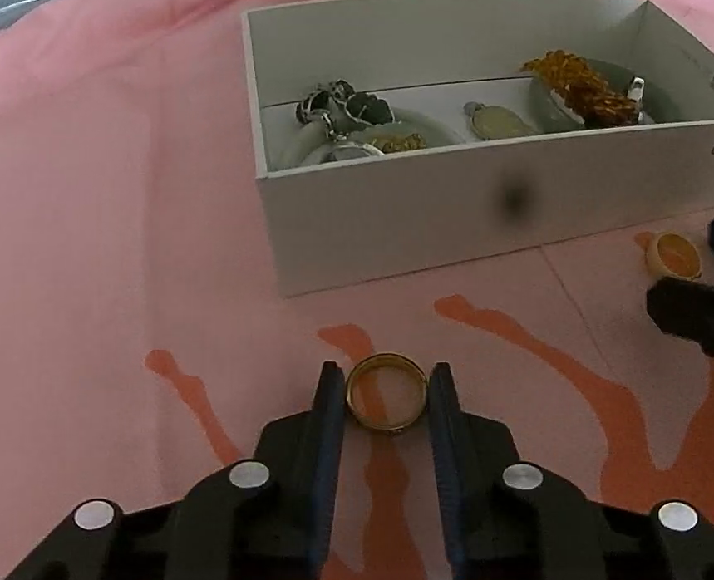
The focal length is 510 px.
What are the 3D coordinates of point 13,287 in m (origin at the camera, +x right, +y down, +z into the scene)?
(-0.121, 0.002, 0.151)

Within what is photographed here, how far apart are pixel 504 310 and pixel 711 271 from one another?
0.084 m

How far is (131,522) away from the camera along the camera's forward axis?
74 mm

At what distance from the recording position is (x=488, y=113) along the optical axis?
0.628 feet

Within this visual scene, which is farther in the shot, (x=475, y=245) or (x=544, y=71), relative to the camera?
(x=544, y=71)

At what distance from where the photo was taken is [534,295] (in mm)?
149

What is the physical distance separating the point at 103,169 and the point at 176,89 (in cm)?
5.3

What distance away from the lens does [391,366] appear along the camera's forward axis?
137mm

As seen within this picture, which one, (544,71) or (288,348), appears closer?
(288,348)

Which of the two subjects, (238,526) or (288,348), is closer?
(238,526)

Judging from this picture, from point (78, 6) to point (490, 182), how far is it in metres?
0.235

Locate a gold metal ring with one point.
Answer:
(387, 394)

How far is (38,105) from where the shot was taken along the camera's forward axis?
8.12 inches

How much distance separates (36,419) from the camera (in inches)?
4.96

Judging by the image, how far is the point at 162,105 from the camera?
0.200 meters

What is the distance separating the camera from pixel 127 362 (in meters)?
0.137

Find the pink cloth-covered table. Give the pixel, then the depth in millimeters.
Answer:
(12,284), 151 millimeters

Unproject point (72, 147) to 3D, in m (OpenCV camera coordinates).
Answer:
(-0.122, -0.058, 0.188)

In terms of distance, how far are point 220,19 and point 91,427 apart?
0.194 meters
